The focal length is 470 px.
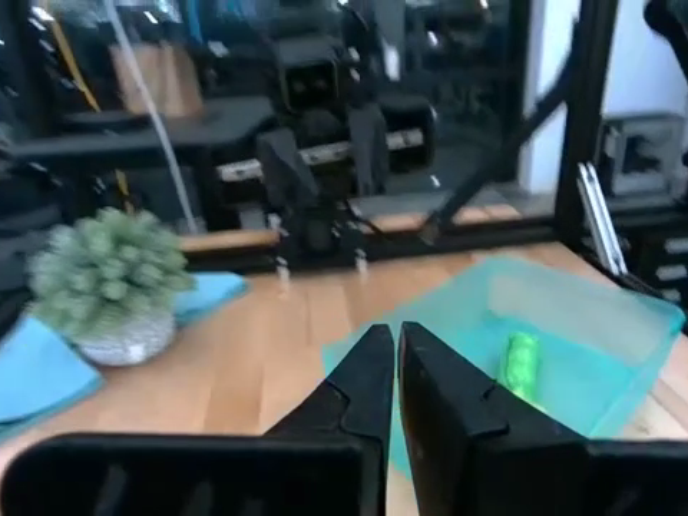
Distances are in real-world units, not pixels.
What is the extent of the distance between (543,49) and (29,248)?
353.7 cm

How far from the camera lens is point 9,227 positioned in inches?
105.68

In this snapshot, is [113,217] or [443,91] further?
[443,91]

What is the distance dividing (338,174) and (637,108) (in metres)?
3.407

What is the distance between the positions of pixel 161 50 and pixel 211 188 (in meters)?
0.378

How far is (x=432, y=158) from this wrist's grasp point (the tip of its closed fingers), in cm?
32.3

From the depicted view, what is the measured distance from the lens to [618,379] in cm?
40.6

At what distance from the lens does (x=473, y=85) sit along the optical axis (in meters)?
3.386

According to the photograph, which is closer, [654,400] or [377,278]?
[654,400]

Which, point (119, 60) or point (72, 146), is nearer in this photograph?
point (72, 146)

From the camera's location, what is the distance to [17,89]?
902 mm

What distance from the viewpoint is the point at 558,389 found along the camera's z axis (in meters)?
0.400

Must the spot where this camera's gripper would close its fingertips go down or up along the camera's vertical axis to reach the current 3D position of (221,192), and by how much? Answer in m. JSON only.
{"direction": "up", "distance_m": 0.074}

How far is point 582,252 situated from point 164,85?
0.922 m

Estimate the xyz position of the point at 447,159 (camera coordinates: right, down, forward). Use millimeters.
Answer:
(812, -764, 3612)

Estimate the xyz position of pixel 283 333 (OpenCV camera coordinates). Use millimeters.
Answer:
(-66, 83, 510)

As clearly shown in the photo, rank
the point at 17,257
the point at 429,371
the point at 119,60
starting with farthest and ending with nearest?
the point at 17,257
the point at 119,60
the point at 429,371

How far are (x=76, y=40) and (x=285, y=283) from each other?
249.1 cm

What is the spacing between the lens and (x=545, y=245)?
672mm

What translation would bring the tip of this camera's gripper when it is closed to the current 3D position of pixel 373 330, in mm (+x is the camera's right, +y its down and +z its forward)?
(-6, -5, -11)

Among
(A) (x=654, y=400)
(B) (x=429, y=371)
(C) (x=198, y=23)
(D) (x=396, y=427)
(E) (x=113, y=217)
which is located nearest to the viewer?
(B) (x=429, y=371)

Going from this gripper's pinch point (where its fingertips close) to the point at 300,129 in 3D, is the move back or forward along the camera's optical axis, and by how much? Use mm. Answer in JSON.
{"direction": "forward", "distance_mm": 271}

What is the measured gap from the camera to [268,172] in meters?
0.368

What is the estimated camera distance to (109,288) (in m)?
0.414

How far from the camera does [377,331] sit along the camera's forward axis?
0.317ft

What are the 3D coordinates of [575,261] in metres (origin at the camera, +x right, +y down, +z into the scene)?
(0.315, 0.005, 0.622)

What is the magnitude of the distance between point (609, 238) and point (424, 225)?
24.1cm
